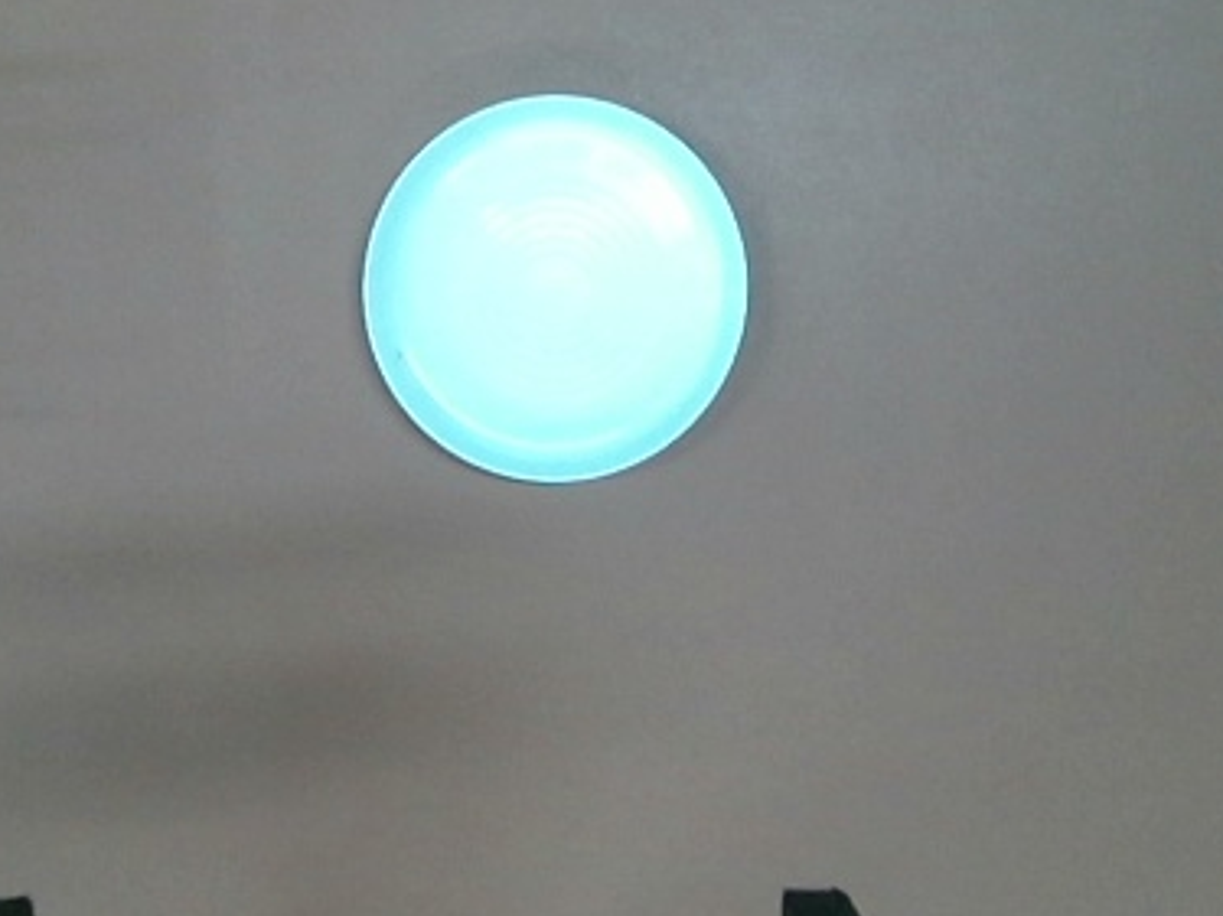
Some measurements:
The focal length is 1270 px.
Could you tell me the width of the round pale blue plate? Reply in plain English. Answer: Around 0.187 m across.
